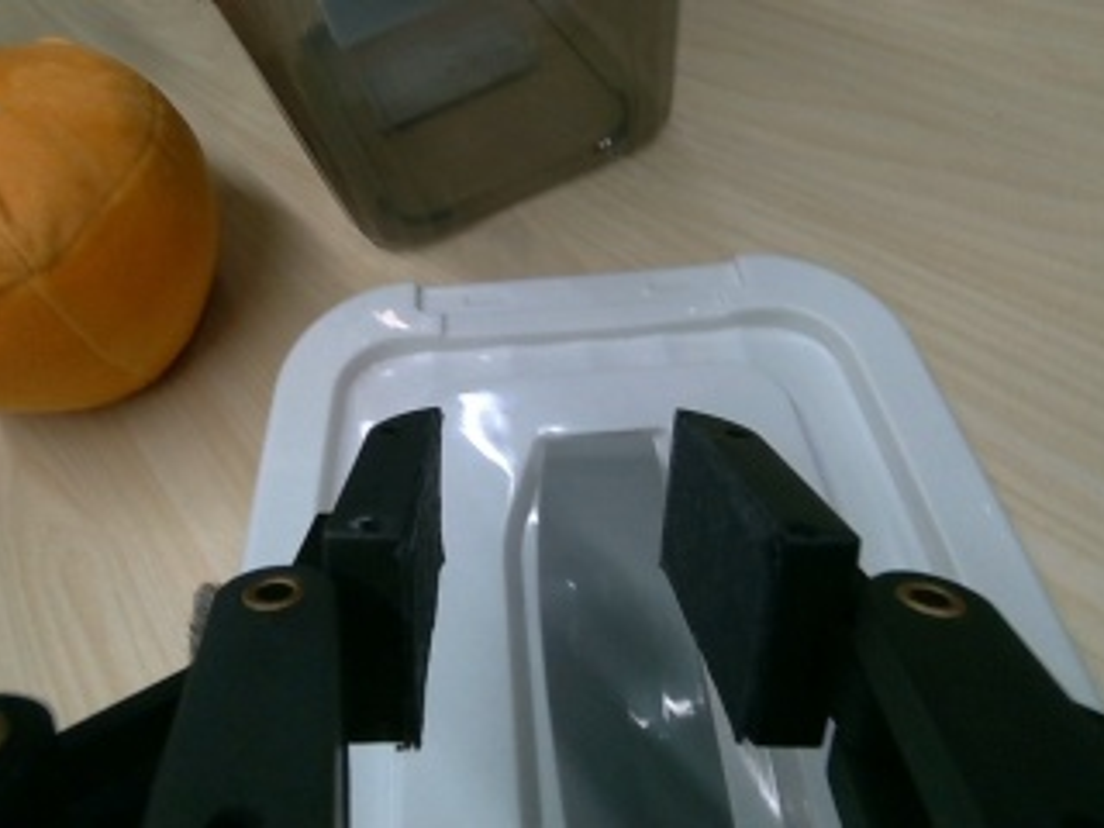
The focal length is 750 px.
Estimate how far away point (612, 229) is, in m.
0.256
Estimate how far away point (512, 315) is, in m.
0.213
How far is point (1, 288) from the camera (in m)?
0.194
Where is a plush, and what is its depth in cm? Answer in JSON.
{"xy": [1, 274], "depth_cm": 19.3}
